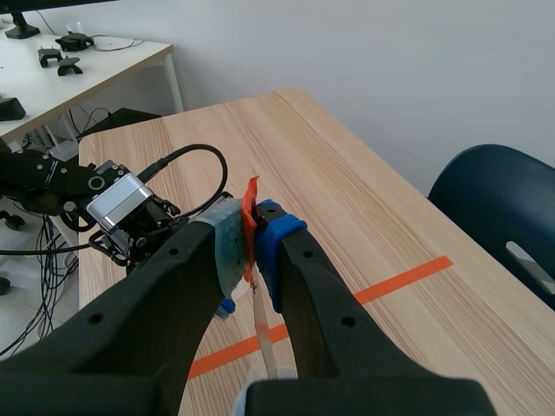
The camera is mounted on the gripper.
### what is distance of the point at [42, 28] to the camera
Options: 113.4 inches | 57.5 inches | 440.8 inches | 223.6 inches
57.5 inches

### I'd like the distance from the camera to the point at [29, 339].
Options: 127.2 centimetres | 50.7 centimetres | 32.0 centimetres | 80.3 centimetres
127.2 centimetres

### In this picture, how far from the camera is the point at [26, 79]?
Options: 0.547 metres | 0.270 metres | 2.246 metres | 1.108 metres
1.108 metres

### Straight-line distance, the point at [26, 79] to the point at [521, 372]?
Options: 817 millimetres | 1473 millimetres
1473 millimetres

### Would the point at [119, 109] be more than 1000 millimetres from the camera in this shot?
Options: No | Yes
Yes

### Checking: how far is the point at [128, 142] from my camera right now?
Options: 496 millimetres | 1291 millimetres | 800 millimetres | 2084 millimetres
800 millimetres

